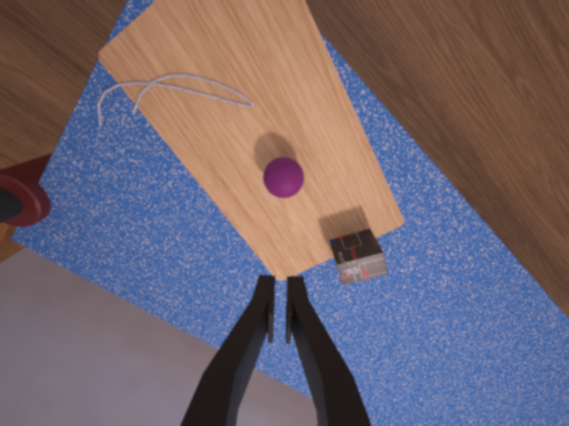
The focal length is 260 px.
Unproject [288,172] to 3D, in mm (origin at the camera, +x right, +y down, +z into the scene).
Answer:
(5, -52, 327)

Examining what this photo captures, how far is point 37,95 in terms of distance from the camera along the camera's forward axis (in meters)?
1.024

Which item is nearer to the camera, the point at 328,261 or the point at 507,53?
the point at 328,261

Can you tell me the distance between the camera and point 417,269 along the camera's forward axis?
0.465 meters

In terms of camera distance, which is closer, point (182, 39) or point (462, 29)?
point (182, 39)

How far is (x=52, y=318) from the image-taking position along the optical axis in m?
0.494

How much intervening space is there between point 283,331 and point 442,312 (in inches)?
12.72

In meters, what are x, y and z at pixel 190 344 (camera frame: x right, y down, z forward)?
(-0.237, 0.332, 0.649)

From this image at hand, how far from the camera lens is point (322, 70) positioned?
12.59 inches

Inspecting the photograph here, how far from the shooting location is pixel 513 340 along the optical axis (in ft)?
1.812

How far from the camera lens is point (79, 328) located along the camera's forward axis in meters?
0.512

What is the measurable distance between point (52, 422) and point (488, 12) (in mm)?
1561

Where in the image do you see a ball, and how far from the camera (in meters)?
(283, 178), 0.327 meters

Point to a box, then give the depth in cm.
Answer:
(358, 256), 37.4 cm

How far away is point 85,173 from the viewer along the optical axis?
0.385 m

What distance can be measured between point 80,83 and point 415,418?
1.598 metres

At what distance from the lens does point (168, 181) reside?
0.390 meters

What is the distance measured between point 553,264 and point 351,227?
1.681m
